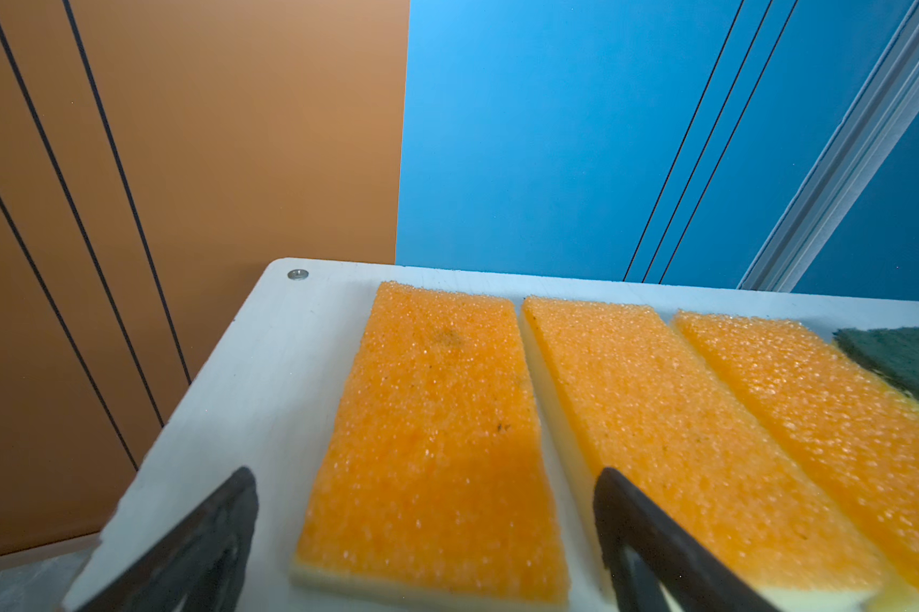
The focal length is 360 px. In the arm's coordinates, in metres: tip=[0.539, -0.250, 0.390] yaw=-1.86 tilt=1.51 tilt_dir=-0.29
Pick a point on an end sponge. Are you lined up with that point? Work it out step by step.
End sponge: at (427, 414)
Spot straight below the gripper: (422, 501)
Error right in the picture ≈ 0.002 m
Error up in the picture ≈ 0.026 m
Picture right, in the arm's axes = (cos(yaw), sin(yaw)) = (cos(-1.86), sin(-1.86)) = (-0.285, -0.958)
Picture up, in the arm's axes = (-sin(yaw), cos(yaw)) = (0.958, -0.285)
Move = error right × picture right + error up × picture up = 0.002 × (-0.285, -0.958) + 0.026 × (0.958, -0.285) = (0.024, -0.009) m
New position = tip + move = (0.539, -0.250) + (0.024, -0.009) = (0.563, -0.259) m
Distance to move = √(0.024² + (-0.009)²) = 0.026 m
Lined up (within 0.02 m)? 0.026 ≥ 0.02, so no
